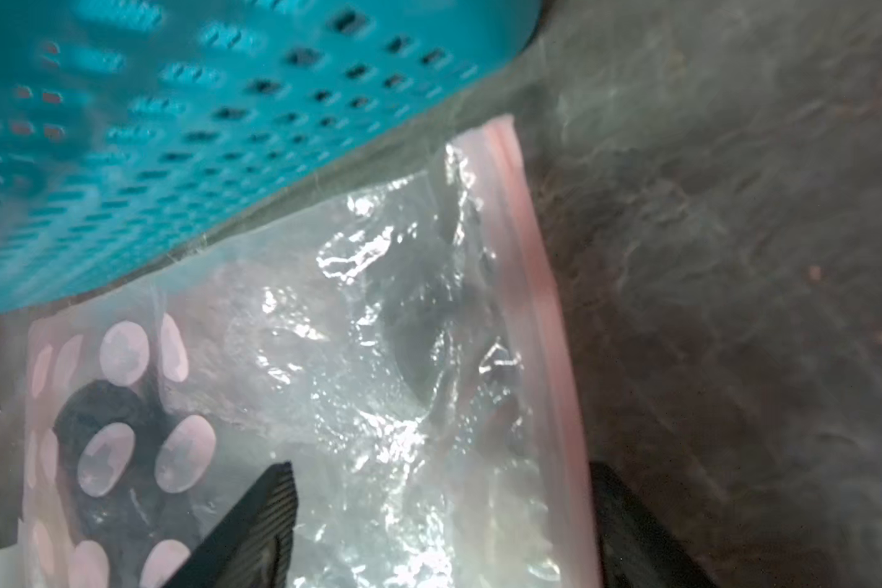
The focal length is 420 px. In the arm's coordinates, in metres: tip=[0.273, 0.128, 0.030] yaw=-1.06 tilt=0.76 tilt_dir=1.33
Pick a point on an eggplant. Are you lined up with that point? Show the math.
Eggplant: at (104, 401)
Spot straight below the gripper: (483, 457)
Gap right in the image ≈ -0.192 m
Gap up in the image ≈ -0.013 m (measured in the arm's xy plane; from this camera angle, the point appears above the landing spot)
Image right, in the arm's axes = (cos(yaw), sin(yaw)) = (cos(-1.06), sin(-1.06)) = (0.489, -0.872)
Image up, in the arm's axes = (-sin(yaw), cos(yaw)) = (0.872, 0.489)
Move = gap right * image right + gap up * image up = -0.192 * (0.489, -0.872) + (-0.013) * (0.872, 0.489) = (-0.105, 0.161) m
New position = tip + move = (0.273, 0.128) + (-0.105, 0.161) = (0.168, 0.289) m
Distance to move = sqrt((-0.105)^2 + 0.161^2) = 0.192 m
Lined up (within 0.02 m)? 0.192 >= 0.02, so no
